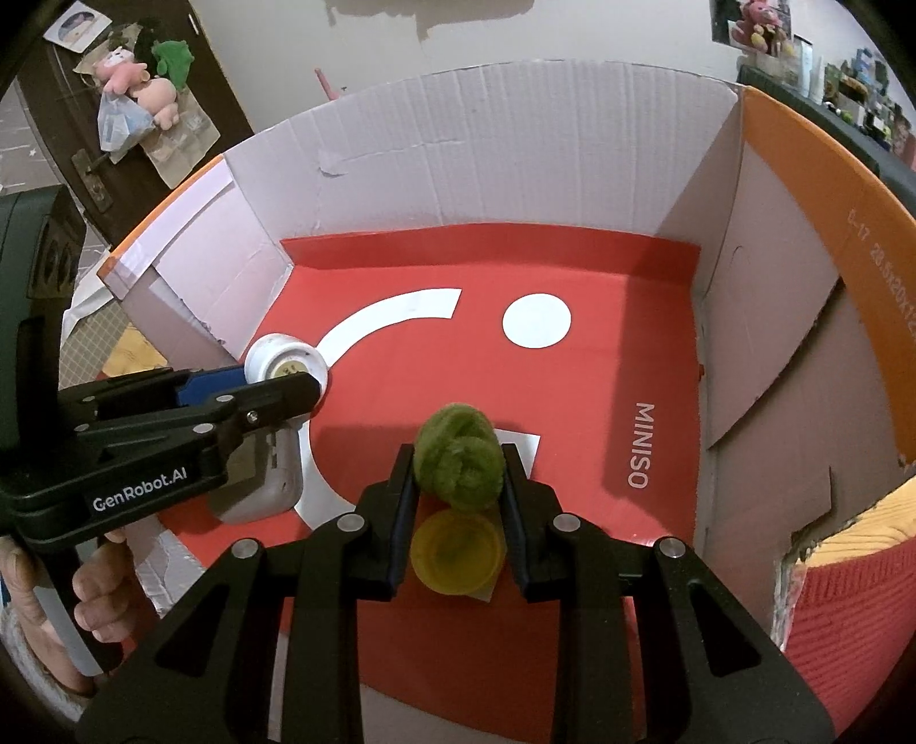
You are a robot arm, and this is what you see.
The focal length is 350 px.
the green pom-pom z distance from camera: 3.7 in
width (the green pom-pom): 1.0 in
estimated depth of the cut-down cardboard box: 4.4 in
